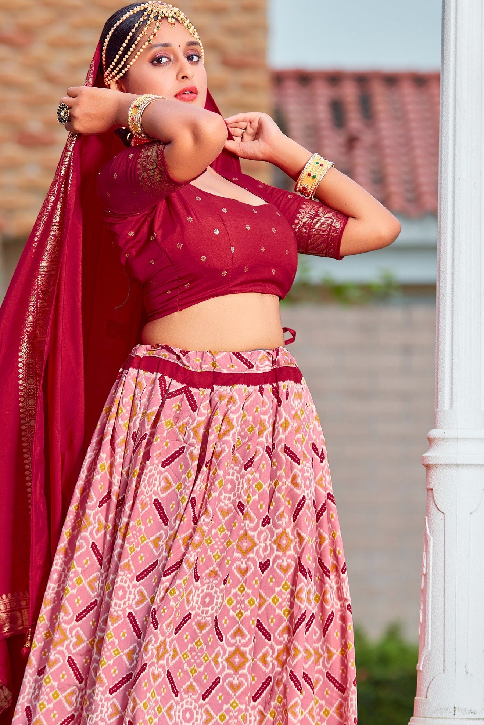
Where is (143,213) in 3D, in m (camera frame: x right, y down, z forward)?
(-0.20, -0.31, 6.30)

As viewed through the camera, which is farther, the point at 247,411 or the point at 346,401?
the point at 346,401

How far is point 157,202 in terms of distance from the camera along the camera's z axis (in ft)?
20.3

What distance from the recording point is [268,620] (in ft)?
19.8

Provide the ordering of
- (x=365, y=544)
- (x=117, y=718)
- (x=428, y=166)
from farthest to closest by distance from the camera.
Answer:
1. (x=428, y=166)
2. (x=365, y=544)
3. (x=117, y=718)

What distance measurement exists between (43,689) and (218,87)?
10.8 metres

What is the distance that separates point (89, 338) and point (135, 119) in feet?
2.41

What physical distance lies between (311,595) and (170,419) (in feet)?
1.53

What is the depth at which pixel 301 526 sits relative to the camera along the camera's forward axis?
6.16 metres

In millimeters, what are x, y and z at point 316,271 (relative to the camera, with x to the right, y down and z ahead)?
(409, -499, 16826)

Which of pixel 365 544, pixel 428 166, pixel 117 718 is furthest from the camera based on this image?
pixel 428 166

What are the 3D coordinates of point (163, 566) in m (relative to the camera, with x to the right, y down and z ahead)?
(-0.16, 0.40, 6.04)

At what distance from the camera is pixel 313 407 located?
643 centimetres

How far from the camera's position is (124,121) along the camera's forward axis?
6.25m

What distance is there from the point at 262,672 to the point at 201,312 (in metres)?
0.81

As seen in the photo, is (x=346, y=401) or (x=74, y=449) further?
(x=346, y=401)

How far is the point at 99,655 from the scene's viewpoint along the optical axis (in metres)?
6.00

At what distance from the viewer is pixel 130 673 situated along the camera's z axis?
234 inches

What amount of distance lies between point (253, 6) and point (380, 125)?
4.21 meters

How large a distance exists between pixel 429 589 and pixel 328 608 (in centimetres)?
32

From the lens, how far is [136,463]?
6.20 meters

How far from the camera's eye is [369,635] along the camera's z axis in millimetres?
15400
